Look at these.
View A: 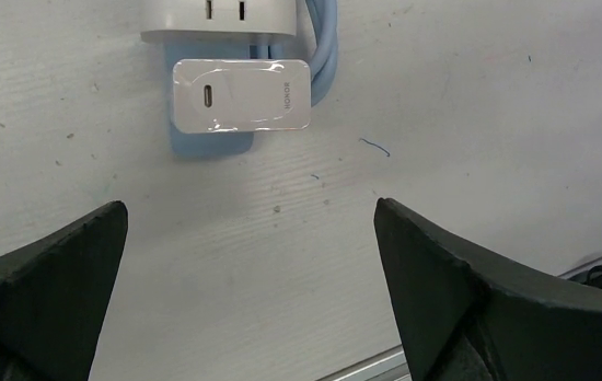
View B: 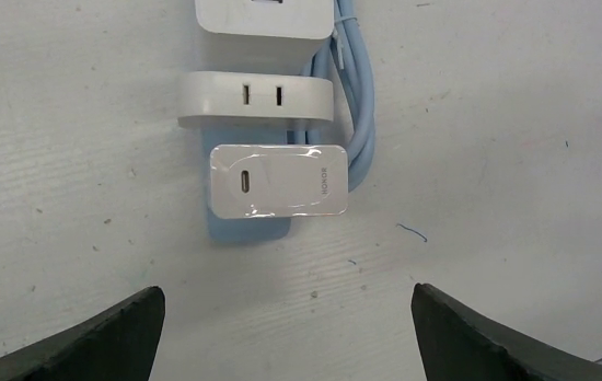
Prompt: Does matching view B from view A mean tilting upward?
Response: yes

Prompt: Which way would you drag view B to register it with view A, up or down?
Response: up

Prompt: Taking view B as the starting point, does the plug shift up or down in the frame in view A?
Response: up

